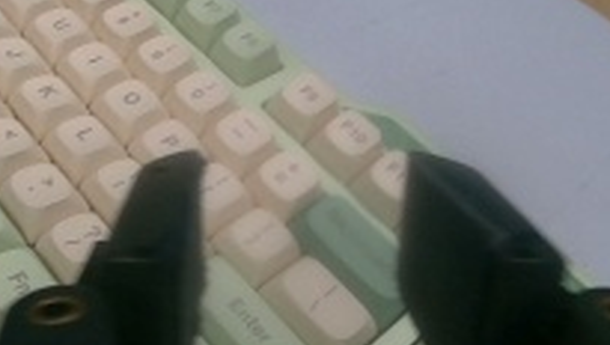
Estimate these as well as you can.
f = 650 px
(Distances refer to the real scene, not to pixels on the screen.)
Question: need distance the point at (316, 301) to the point at (293, 16)
Answer: Around 6.8 in.

Question: Where along the depth axis is the point at (224, 114), counting from the camera?
Answer: Around 7.6 in.

Question: the point at (593, 111) vs the point at (316, 301), which is further away
Answer: The point at (593, 111).

Question: From this vantage point, how far off is the point at (43, 331)?
Answer: Around 2.5 in.

Question: What's the camera's distance to the point at (290, 1)?
Answer: Around 12.0 in.

